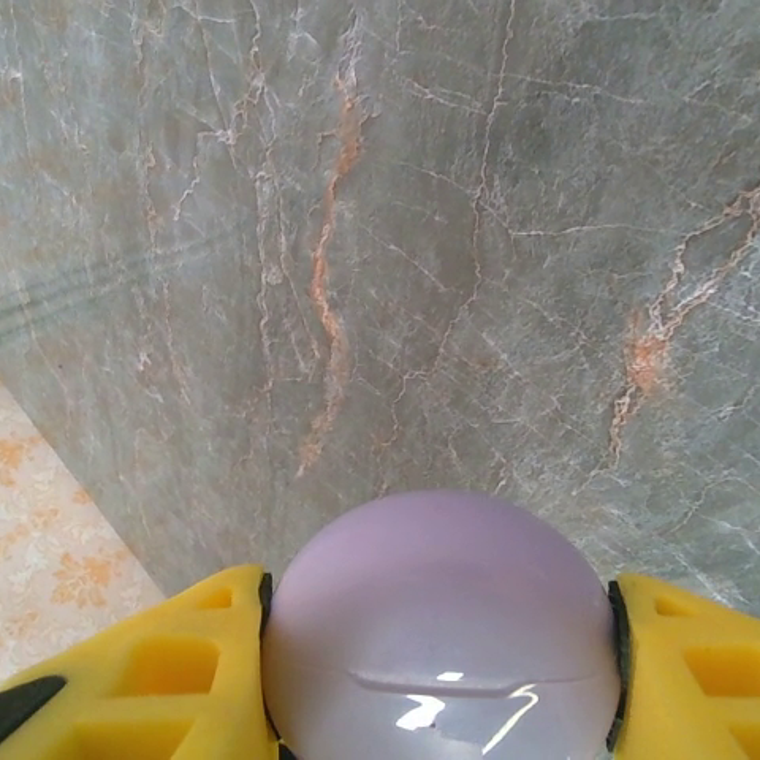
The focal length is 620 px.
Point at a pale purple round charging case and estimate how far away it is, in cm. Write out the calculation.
Location: (440, 626)
Edges: (268, 625), (611, 625)
Size in the image = 611 - 268 = 343 px
Physical size ~ 4.2 cm
Distance from the camera = focal length * physical size / size in the image = 620 * 4.2 / 343 = 7.6 cm
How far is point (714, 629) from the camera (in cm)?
7.2
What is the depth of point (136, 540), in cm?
51.4
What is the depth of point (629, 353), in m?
0.149
